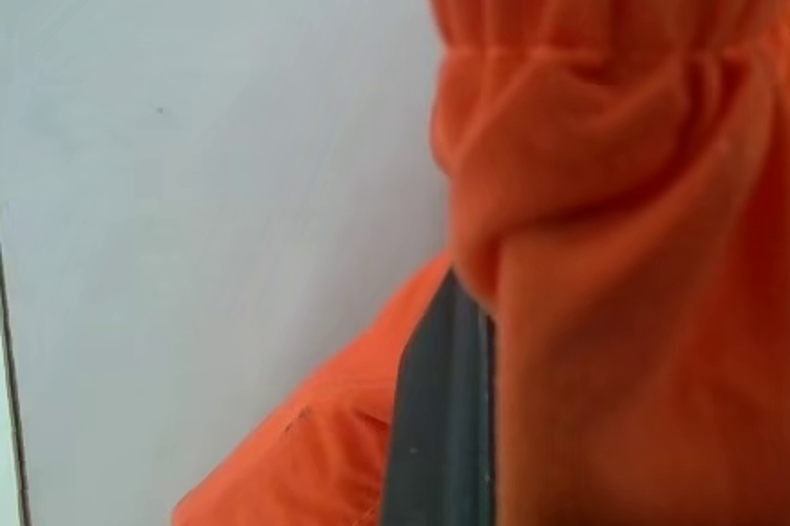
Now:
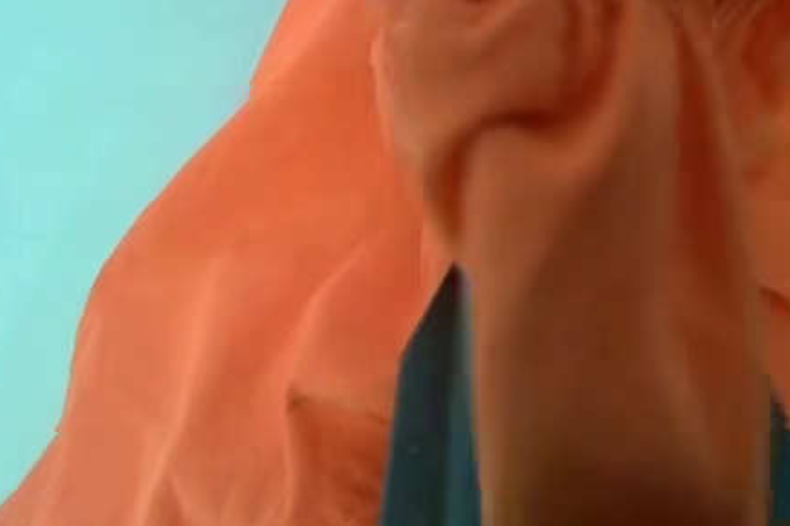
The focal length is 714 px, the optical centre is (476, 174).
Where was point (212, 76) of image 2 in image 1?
[326, 285]
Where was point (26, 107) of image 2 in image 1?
[133, 307]
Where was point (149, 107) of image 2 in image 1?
[262, 313]
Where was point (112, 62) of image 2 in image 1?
[222, 266]
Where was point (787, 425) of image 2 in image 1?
on the gripper
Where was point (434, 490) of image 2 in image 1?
on the gripper
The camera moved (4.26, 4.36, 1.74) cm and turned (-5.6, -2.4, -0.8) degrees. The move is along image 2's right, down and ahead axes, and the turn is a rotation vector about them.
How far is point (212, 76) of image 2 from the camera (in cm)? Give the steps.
In image 1: (326, 285)
Lens distortion: small
Without the rotation = (326, 285) rotated by (5.6, 2.4, 0.8) degrees = (357, 212)
Disparity in x = 357 − 212 = 145 px
Pixels from centre = 357 − 476 = -119 px
Depth = (focal length × move right − pixels from centre × move ahead) / disparity = (714 × 4.26 − (-119) × 1.74) / 145 = (3041.64 − (-207.06)) / 145 = 3248.7 / 145 = 22.4 cm
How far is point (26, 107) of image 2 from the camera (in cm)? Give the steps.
In image 1: (133, 307)
Lens distortion: small
Without the rotation = (133, 307) rotated by (5.6, 2.4, 0.8) degrees = (172, 230)
Disparity in x = 172 − 26 = 146 px
Pixels from centre = 172 − 476 = -304 px
Depth = (focal length × move right − pixels from centre × move ahead) / disparity = (714 × 4.26 − (-304) × 1.74) / 146 = (3041.64 − (-528.96)) / 146 = 3570.6 / 146 = 24.5 cm
